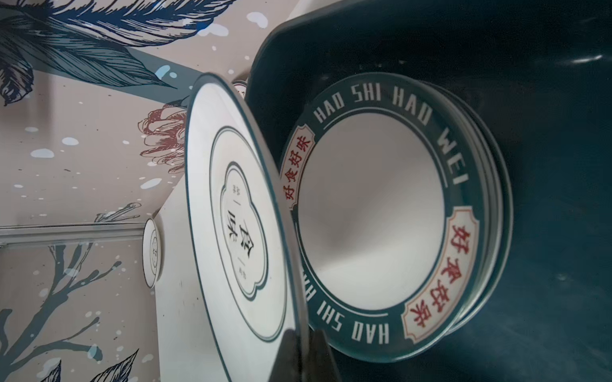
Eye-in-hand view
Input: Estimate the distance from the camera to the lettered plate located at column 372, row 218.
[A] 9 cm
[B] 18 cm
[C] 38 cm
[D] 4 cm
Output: [B]
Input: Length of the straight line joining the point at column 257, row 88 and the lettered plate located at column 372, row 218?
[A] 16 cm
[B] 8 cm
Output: [A]
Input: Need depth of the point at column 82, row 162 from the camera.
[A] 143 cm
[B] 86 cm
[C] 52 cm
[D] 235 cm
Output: [C]
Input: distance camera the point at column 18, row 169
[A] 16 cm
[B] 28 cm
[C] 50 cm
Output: [C]
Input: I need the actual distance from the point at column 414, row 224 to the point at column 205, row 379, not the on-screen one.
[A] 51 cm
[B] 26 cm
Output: [A]
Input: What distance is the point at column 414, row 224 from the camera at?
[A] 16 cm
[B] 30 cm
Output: [A]
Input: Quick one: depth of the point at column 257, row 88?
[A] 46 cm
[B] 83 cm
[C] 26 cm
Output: [C]
